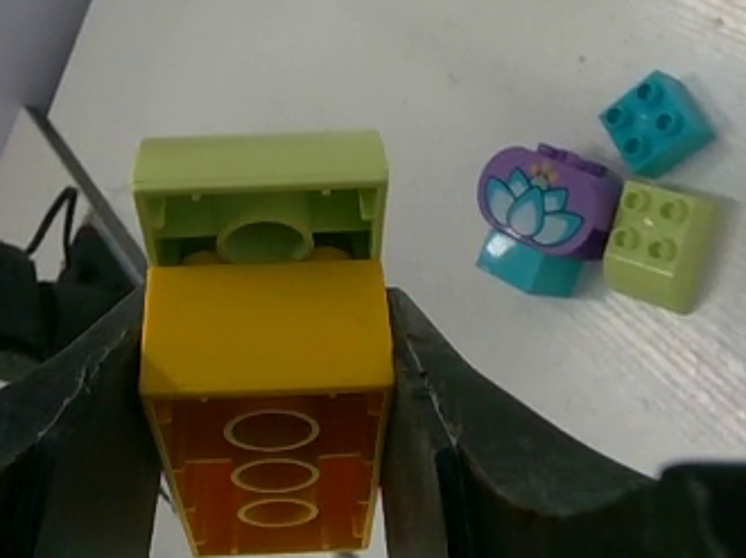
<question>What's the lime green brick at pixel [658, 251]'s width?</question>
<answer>About 3.7 cm.</answer>
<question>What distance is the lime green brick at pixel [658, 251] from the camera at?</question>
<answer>About 35.0 cm.</answer>
